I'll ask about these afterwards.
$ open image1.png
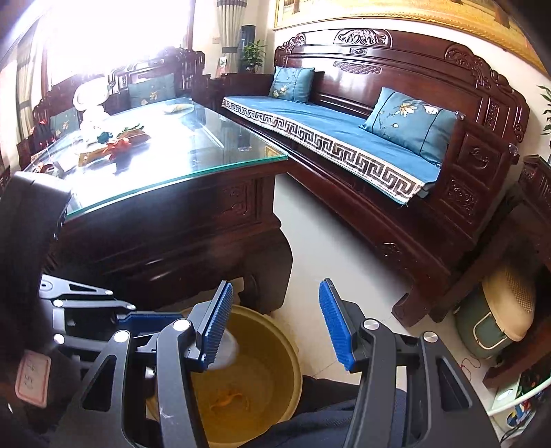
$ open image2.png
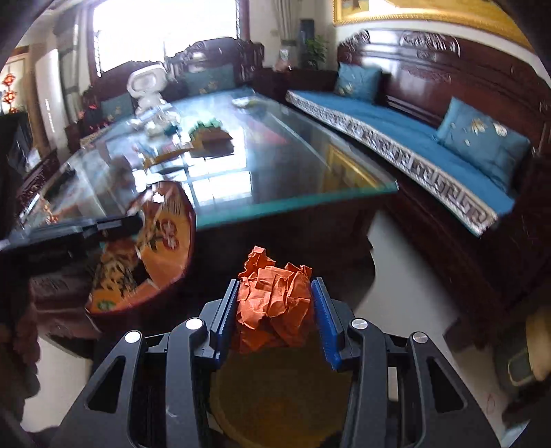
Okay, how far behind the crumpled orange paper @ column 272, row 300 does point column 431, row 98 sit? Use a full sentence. Along the depth axis, point column 431, row 98 lies beyond the crumpled orange paper @ column 272, row 300 by 707 millimeters.
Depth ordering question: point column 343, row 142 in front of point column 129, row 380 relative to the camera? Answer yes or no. no
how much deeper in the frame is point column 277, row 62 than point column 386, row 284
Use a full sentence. Measured from the camera, point column 277, row 62 sits behind point column 386, row 284 by 1148 millimeters.
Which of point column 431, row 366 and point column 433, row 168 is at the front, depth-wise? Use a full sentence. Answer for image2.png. Looking at point column 431, row 366 and point column 433, row 168, what sits nearer the lens is point column 431, row 366.
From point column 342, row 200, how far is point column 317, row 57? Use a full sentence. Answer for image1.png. A string stretched from point column 342, row 200 to point column 317, row 57 would measure 1328 millimeters.
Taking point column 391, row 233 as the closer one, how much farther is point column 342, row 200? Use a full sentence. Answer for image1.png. Along the optical axis, point column 342, row 200 is offset behind point column 391, row 233 by 158 millimeters.
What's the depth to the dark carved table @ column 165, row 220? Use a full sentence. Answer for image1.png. The camera depth at the dark carved table @ column 165, row 220 is 303 millimeters.
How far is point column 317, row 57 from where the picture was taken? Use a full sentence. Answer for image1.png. Point column 317, row 57 has a depth from the camera of 1220 millimeters.
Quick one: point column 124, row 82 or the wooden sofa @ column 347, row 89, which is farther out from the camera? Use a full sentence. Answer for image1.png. Checking the wooden sofa @ column 347, row 89 against point column 124, row 82, the farther from the camera turns out to be point column 124, row 82.
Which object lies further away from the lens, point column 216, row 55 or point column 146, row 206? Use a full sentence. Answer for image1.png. Checking point column 216, row 55 against point column 146, row 206, the farther from the camera turns out to be point column 216, row 55.
